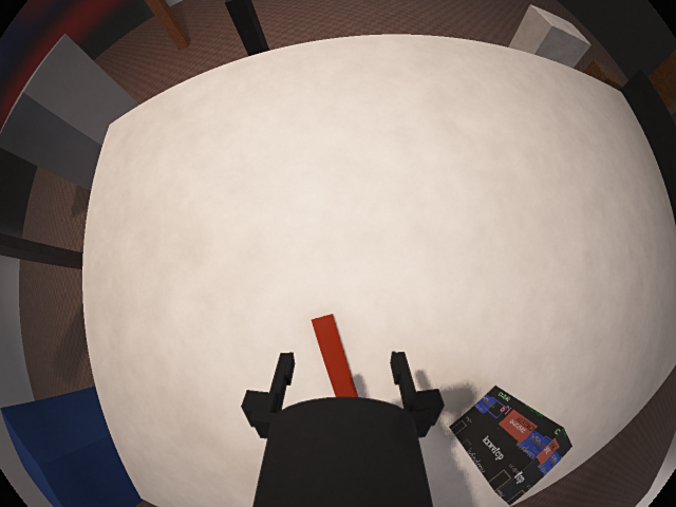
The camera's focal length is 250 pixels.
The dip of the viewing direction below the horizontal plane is 80°.
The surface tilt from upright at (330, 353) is 90°.
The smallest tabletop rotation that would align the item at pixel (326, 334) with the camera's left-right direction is 73°.
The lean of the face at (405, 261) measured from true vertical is 90°.
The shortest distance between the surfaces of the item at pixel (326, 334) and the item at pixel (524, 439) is 0.108 metres.
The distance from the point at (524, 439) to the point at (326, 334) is 0.242 metres.
